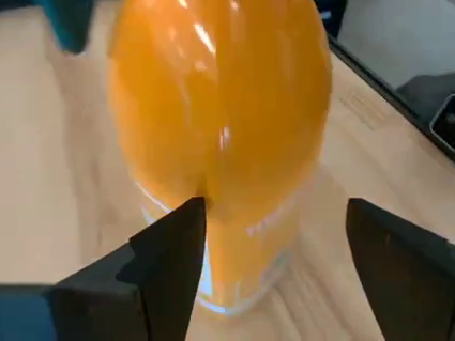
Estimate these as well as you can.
So is the orange bottle left of the fingers, or right of them?
=> left
Give me the depth of the orange bottle.
=> about 0.092 m
In the gripper's frame of reference, is the orange bottle up or down from the jaws' axis, and how much?
=> up by 0.048 m
